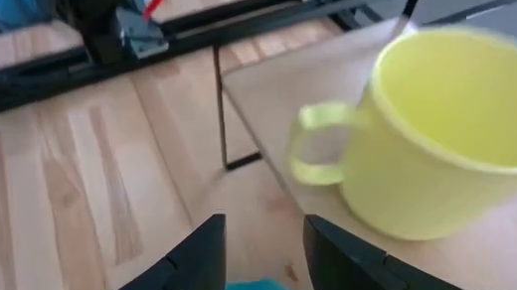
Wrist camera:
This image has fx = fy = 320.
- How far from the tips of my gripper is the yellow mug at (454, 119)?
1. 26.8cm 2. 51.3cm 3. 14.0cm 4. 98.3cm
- 3
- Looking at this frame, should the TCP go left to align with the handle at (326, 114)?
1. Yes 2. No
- 2
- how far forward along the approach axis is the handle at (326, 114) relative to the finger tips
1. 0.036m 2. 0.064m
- 2
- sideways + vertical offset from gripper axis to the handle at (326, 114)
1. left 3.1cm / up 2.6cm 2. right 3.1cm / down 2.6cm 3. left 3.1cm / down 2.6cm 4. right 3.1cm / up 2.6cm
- 4
